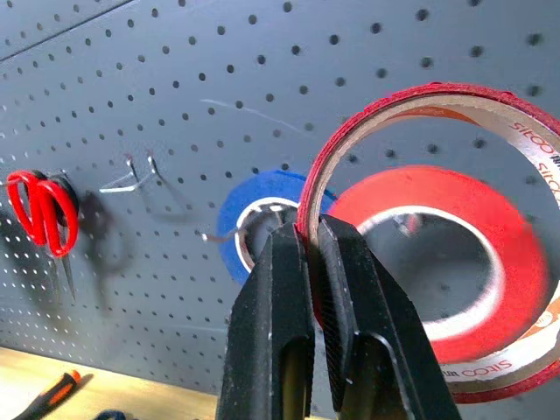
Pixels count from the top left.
What depth does the camera see the surface at x=326, y=301 at? -> 0.075m
quick q: the surface at x=504, y=101 farther from cam than the surface at x=14, y=152? -> No
Estimate how far from the lens the surface at x=181, y=326 is. -> 0.365m
What depth does the camera see the surface at x=530, y=146 at? -> 0.094m
So which is further, the surface at x=116, y=23 or the surface at x=510, y=233? -> The surface at x=116, y=23
